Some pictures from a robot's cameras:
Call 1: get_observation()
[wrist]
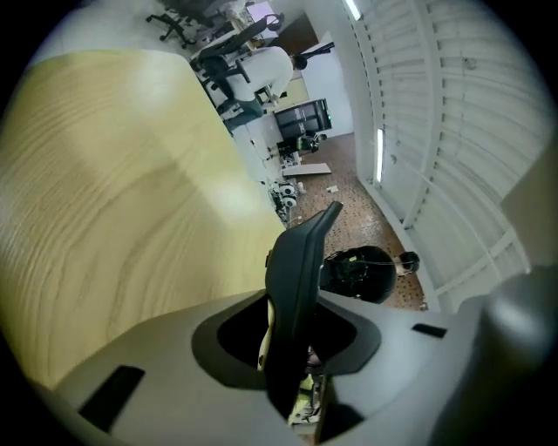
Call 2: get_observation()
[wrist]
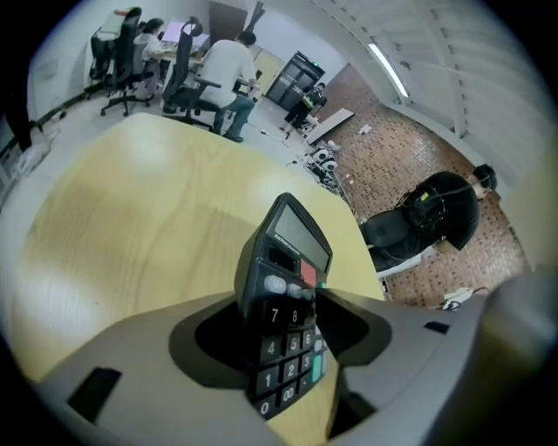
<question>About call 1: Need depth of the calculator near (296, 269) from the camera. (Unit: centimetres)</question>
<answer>8.5</answer>
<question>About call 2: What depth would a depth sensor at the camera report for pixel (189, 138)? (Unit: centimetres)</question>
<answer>18.1</answer>
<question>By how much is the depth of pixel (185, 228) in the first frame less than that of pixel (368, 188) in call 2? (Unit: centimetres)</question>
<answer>242.7</answer>
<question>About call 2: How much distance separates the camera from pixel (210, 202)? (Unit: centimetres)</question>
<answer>14.7</answer>
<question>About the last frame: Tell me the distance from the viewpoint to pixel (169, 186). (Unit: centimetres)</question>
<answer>12.4</answer>
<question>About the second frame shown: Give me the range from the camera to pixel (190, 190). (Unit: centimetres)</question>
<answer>13.9</answer>
